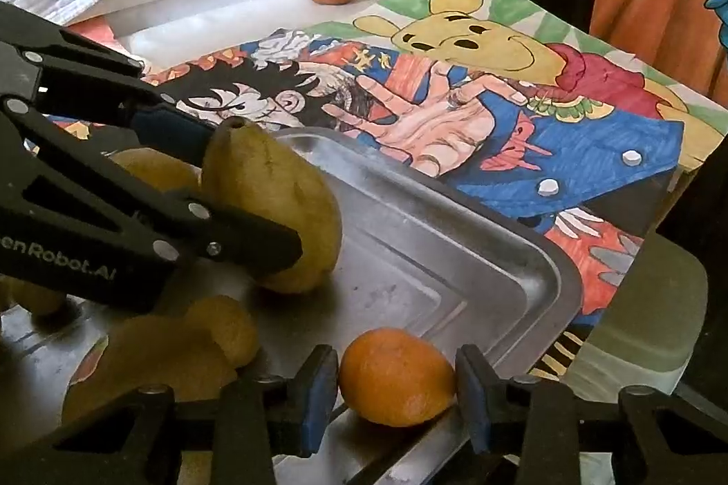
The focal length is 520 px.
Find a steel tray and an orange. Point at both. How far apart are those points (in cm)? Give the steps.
Steel tray: at (502, 256), depth ≈ 23.3 cm
Orange: at (396, 375), depth ≈ 13.2 cm
Gap in the image plane ≈ 5.5 cm
Depth gap = 23.3 - 13.2 = 10.1 cm
Distance = sqrt(gap in the image plane^2 + depth gap^2) = sqrt(5.5^2 + 10.1^2) = 11.5 cm
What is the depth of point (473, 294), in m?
0.22
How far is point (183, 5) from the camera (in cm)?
48.8
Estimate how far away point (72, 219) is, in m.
0.10
